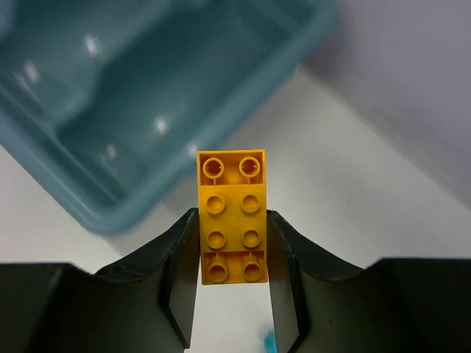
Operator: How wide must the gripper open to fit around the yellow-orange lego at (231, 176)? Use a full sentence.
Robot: From the image, the width of the yellow-orange lego at (231, 176) is estimated at 3.0 cm.
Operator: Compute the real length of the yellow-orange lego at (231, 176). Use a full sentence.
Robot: Physically, the yellow-orange lego at (231, 176) is about 6.0 cm in length.
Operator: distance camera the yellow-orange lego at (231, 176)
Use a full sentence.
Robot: From the lens, the yellow-orange lego at (231, 176) is about 13.3 cm away.
